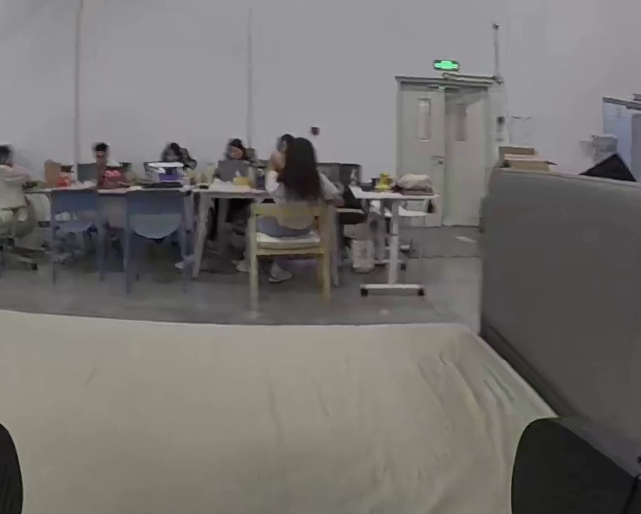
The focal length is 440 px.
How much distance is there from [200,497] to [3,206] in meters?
3.77

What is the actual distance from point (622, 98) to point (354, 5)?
4845 millimetres

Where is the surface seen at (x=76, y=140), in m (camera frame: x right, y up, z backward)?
(-3.532, 1.659, -5.581)

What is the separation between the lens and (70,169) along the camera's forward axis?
173.42 inches

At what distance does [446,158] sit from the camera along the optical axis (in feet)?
20.65

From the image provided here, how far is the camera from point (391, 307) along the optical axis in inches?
123.12

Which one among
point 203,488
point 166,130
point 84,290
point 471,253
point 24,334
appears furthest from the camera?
point 166,130

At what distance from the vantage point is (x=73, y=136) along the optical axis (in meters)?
5.57

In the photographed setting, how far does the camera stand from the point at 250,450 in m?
0.79

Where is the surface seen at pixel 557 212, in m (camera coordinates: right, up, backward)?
(0.549, 0.091, -0.933)

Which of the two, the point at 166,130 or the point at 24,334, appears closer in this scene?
the point at 24,334

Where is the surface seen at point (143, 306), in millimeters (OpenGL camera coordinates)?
(-1244, -369, -2949)

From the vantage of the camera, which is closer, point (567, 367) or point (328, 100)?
point (567, 367)

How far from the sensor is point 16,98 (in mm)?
5337

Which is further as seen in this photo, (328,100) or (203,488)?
(328,100)

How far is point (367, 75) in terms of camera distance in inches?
226.58

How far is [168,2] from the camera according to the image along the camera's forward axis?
17.273ft

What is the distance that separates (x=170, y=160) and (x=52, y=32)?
10.549 ft

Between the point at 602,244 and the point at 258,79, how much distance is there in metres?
5.60

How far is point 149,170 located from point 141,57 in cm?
252.1

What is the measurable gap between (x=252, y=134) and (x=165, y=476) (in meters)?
5.55

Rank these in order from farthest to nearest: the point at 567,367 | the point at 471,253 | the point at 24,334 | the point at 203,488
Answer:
the point at 471,253, the point at 24,334, the point at 567,367, the point at 203,488

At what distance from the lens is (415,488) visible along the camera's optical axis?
0.70 metres
